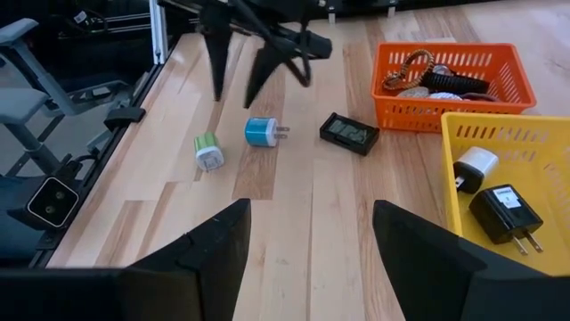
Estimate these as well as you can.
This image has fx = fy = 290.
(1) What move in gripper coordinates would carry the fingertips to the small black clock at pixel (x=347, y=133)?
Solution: Right: 62 mm, down: 33 mm, forward: 236 mm.
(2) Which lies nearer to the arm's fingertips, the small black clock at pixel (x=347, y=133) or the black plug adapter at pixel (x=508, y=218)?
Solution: The black plug adapter.
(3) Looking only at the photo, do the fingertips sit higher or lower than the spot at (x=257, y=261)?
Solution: Higher.
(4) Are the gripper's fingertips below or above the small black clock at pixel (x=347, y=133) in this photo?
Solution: Below.
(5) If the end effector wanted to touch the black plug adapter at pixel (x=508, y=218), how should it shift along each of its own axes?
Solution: Right: 166 mm, down: 66 mm, forward: 103 mm.
